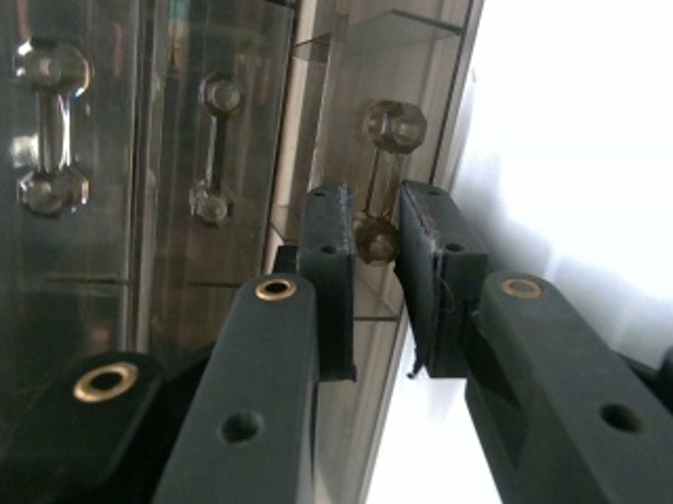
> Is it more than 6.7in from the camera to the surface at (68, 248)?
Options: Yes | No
No
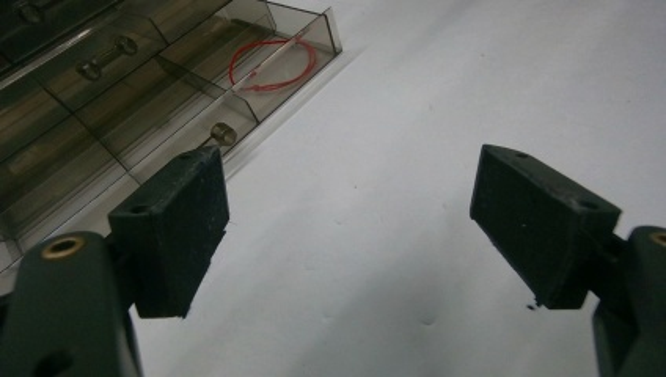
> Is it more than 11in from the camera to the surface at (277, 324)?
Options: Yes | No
No
